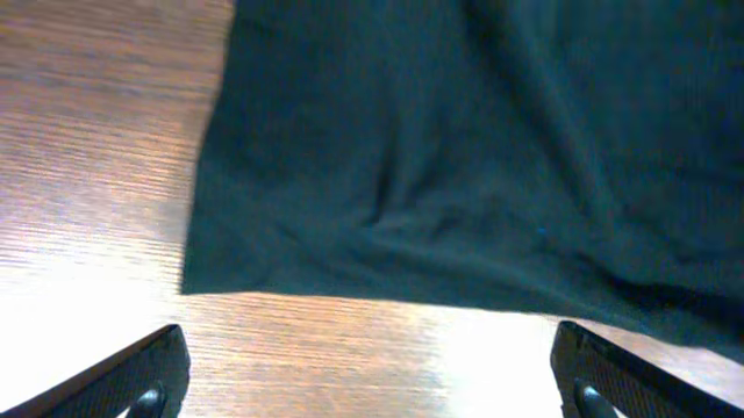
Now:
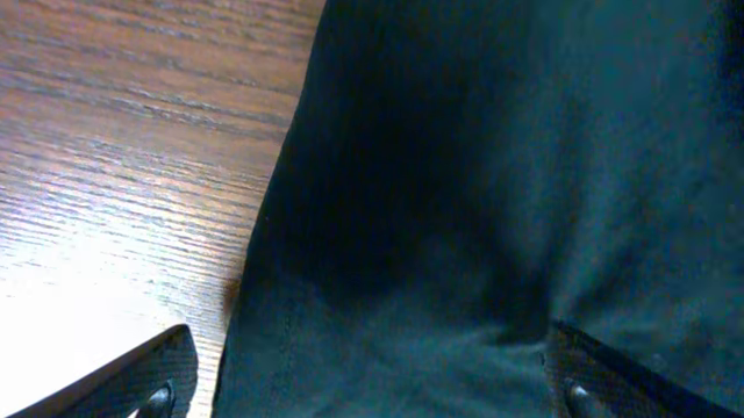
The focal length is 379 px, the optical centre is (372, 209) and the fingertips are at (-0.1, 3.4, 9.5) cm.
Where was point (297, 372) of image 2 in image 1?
[234, 246]
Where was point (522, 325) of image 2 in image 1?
[383, 210]
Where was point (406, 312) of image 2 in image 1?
[302, 201]
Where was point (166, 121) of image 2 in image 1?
[139, 97]
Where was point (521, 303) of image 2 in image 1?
[379, 195]
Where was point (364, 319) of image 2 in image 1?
[275, 206]
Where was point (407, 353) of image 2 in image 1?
[306, 232]
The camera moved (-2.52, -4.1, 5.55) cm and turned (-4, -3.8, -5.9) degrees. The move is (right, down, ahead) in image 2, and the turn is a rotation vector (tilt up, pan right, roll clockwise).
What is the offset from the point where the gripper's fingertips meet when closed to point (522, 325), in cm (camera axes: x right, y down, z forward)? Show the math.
Match in image 1: (383, 210)
Lens distortion: small
Corrected for the turn = (383, 210) rotated by (4, 3.8, 5.9) degrees = (409, 186)
Shift in y = 186 - 325 = -139 px
Pixels from centre = 186 - 209 = -23 px
Depth = (focal length · move down - pixels from centre · move ahead) / shift = (379 · (-4.1) - (-23) · 5.55) / (-139) = (-1553.9 - (-127.65)) / (-139) = -1426.25 / (-139) = 10.3 cm
Right of the camera = (x - centre x) · depth / focal length = (522 - 372) · 10.3 / 379 = 4.1 cm
Down from the camera = (y - centre y) · depth / focal length = (325 - 209) · 10.3 / 379 = 3.2 cm
From the fingertips = (right, down, depth) - fingertips = (4.1, 3.2, 10.3) - (-0.1, 3.4, 9.5) = (4.2, -0.2, 0.8) cm
If I closed now, would that point be between the fingertips? maybe
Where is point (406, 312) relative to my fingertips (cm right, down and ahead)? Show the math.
Match in image 1: (302, 201)
Lens distortion: small
Corrected for the turn = (302, 201) rotated by (4, 3.8, 5.9) degrees = (330, 169)
Shift in y = 169 - 312 = -143 px
Pixels from centre = 169 - 209 = -40 px
Depth = (focal length · move down - pixels from centre · move ahead) / shift = (379 · (-4.1) - (-40) · 5.55) / (-143) = (-1553.9 - (-222)) / (-143) = -1331.9 / (-143) = 9.3 cm
Right of the camera = (x - centre x) · depth / focal length = (406 - 372) · 9.3 / 379 = 0.8 cm
Down from the camera = (y - centre y) · depth / focal length = (312 - 209) · 9.3 / 379 = 2.5 cm
From the fingertips = (right, down, depth) - fingertips = (0.8, 2.5, 9.3) - (-0.1, 3.4, 9.5) = (0.9, -0.9, -0.2) cm
If I closed now, would that point be between the fingertips? yes
